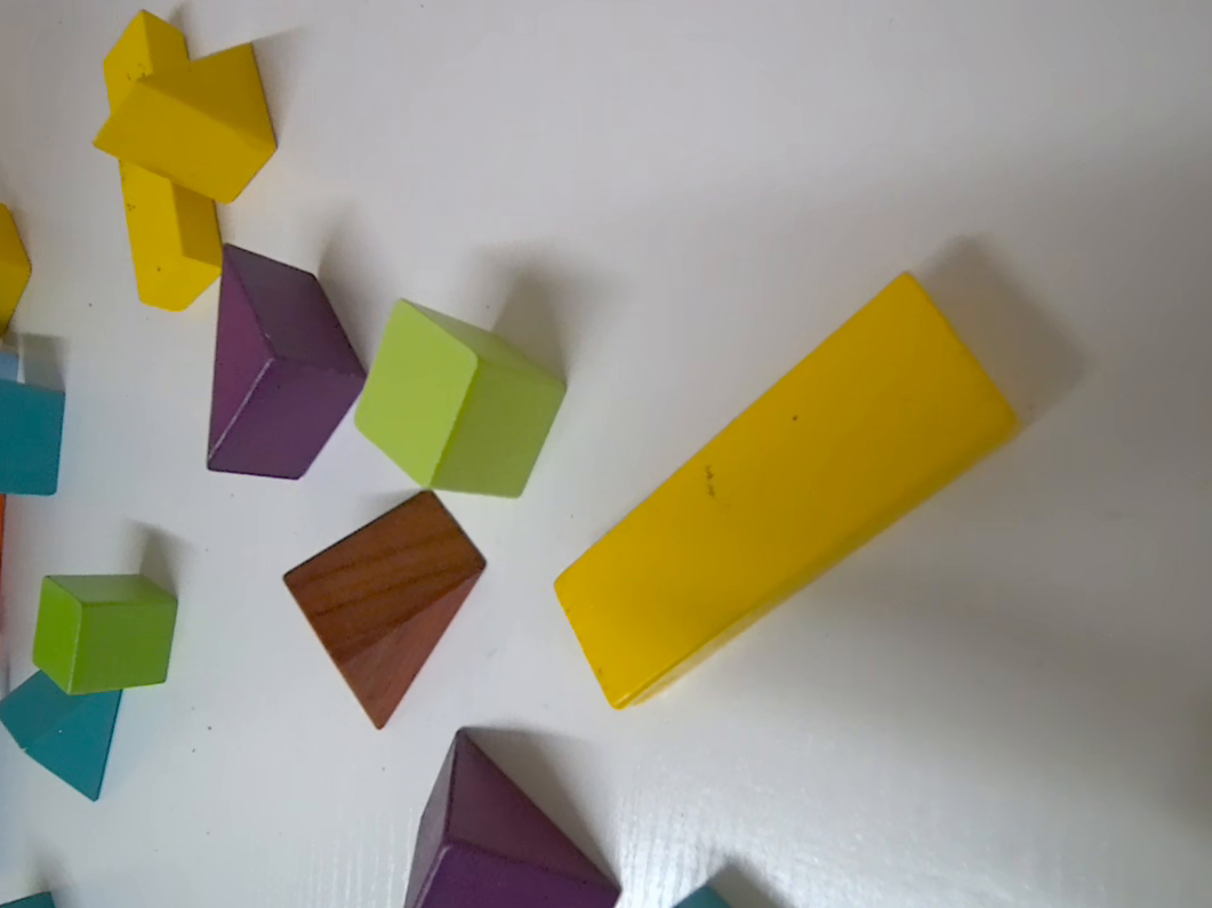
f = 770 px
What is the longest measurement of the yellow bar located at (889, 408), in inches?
about 3.4 inches
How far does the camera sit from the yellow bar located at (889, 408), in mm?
about 128 millimetres
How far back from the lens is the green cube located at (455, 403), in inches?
about 6.2 inches
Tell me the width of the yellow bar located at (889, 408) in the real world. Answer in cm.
about 3.0 centimetres
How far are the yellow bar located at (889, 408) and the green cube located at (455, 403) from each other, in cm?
about 8.4 centimetres
